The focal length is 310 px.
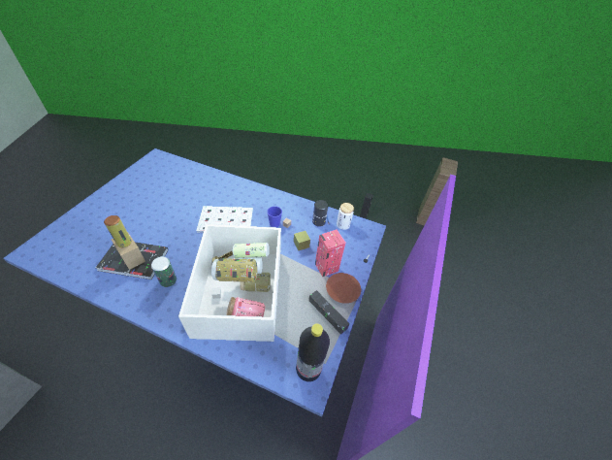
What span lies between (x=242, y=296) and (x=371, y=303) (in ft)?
4.211

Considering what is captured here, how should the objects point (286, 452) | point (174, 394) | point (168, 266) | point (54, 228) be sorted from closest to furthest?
point (168, 266) < point (54, 228) < point (286, 452) < point (174, 394)

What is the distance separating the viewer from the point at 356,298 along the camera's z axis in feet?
4.122

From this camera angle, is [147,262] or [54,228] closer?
[147,262]

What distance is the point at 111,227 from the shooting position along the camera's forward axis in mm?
1130

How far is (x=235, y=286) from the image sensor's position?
4.162 ft

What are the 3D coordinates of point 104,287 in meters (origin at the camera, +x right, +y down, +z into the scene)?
(-0.792, 0.227, 1.229)

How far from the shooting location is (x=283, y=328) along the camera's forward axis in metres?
1.167

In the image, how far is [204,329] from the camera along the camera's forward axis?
3.480 feet

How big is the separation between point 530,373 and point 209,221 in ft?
7.146

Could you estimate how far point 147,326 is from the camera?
1137 millimetres

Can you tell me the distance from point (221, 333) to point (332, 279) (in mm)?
487

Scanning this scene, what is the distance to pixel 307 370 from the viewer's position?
96.6 cm

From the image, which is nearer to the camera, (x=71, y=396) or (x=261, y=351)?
(x=261, y=351)

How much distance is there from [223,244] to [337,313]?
558 mm

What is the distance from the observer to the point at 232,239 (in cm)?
131.5

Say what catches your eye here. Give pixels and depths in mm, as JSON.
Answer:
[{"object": "can", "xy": [250, 249], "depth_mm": 1191}, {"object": "book", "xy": [224, 216], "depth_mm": 1514}]

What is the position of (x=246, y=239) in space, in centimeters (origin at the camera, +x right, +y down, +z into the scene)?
(-24.9, 4.0, 131.5)
